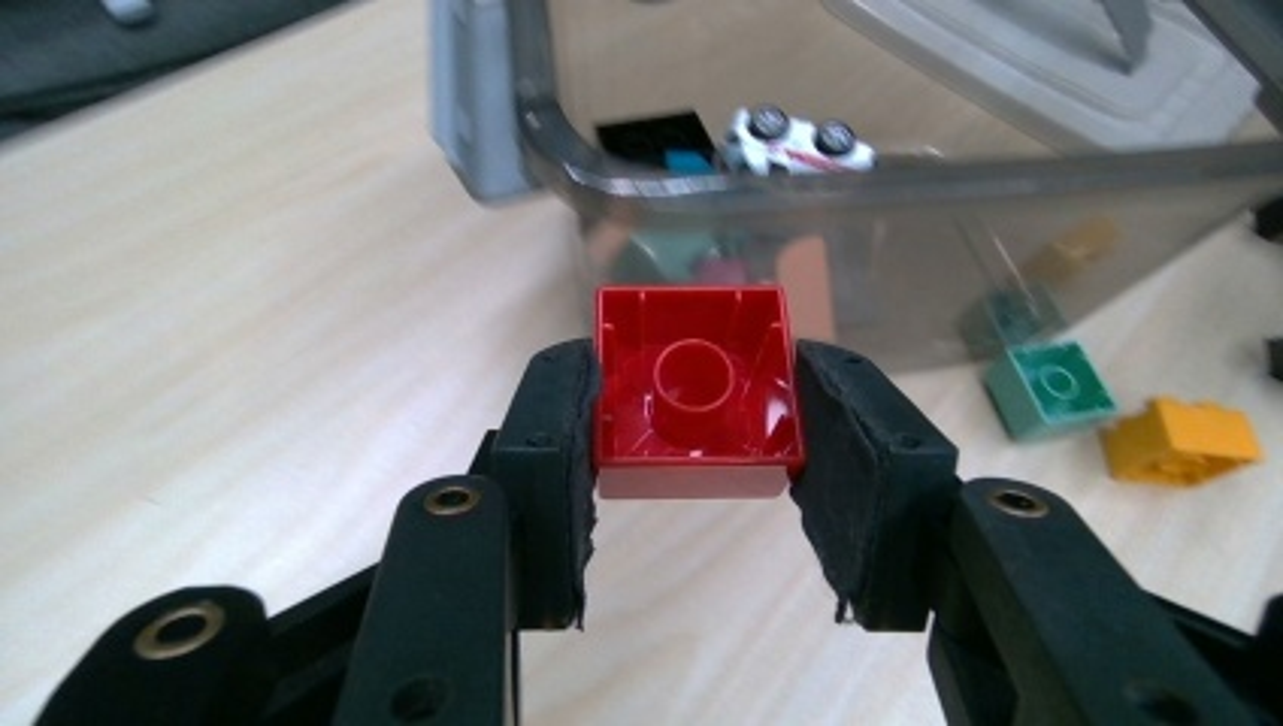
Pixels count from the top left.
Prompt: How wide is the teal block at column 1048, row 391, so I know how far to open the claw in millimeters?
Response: Around 38 millimeters.

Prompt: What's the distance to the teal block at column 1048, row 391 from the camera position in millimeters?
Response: Around 248 millimeters.

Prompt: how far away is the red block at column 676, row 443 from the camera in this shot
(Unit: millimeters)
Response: Around 98 millimeters.

